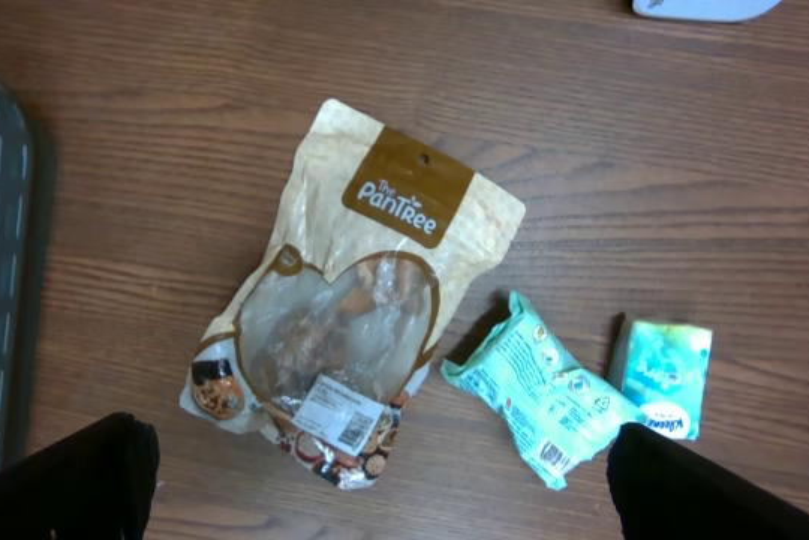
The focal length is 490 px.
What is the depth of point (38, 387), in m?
0.35
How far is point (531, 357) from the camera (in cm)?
30.2
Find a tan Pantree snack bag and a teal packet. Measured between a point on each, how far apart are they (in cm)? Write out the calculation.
Tan Pantree snack bag: at (397, 224), depth: about 30.5 cm
Teal packet: at (564, 411), depth: about 31.0 cm
Offset across the image: about 16.0 cm
Depth offset = 31.0 - 30.5 = 0.5 cm
Straight-line distance = sqrt(offset across the image^2 + depth offset^2) = sqrt(16.0^2 + 0.5^2) = 16.0 cm
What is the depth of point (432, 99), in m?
0.34
